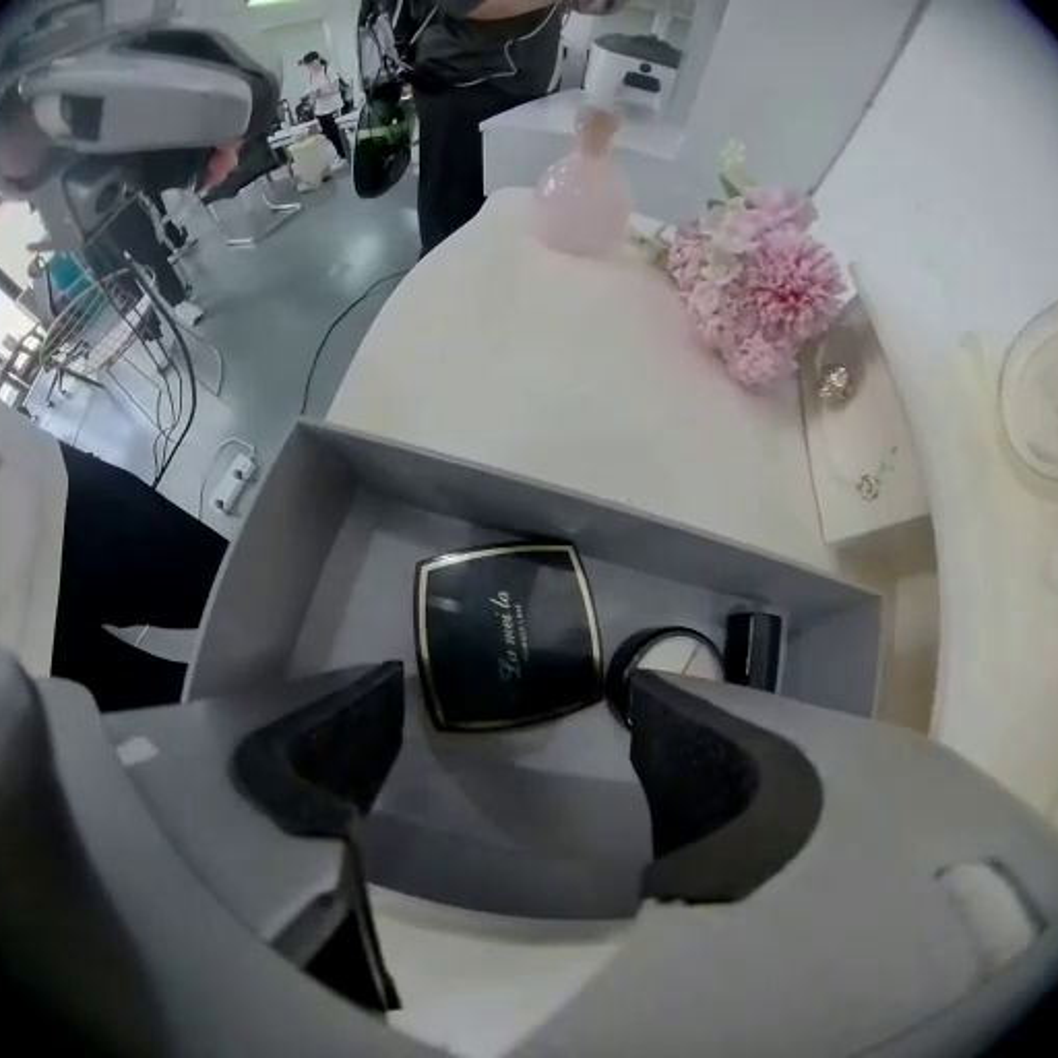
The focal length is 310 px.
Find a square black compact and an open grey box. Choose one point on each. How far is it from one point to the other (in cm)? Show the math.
Square black compact: at (507, 633), depth ≈ 10.4 cm
Open grey box: at (282, 563), depth ≈ 9.9 cm
Gap in the image plane ≈ 8.6 cm
Depth gap = 10.4 - 9.9 = 0.5 cm
Distance = sqrt(gap in the image plane^2 + depth gap^2) = sqrt(8.6^2 + 0.5^2) = 8.6 cm
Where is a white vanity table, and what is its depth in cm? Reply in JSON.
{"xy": [534, 372], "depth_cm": 16.2}
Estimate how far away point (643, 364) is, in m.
0.166
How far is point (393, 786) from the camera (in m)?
0.105
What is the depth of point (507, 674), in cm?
10.0
